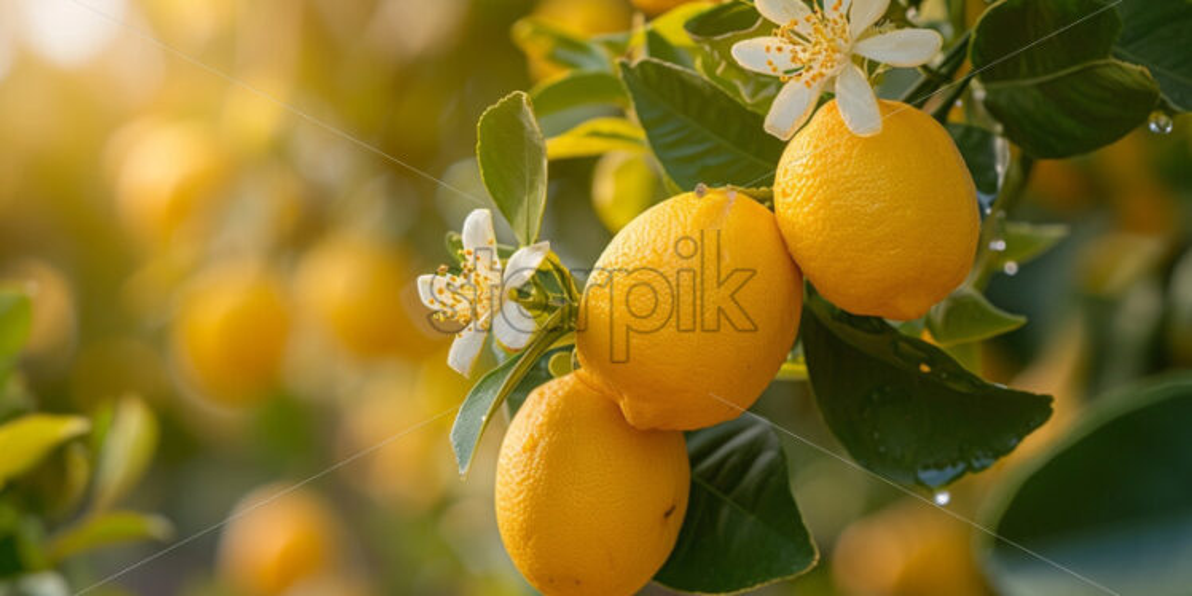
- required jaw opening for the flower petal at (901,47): 1.0 cm.
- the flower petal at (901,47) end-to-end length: 2.5 cm.
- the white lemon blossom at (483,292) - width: 4.6 cm.
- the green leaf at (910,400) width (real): 4.1 cm.
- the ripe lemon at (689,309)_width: 5.6 cm.
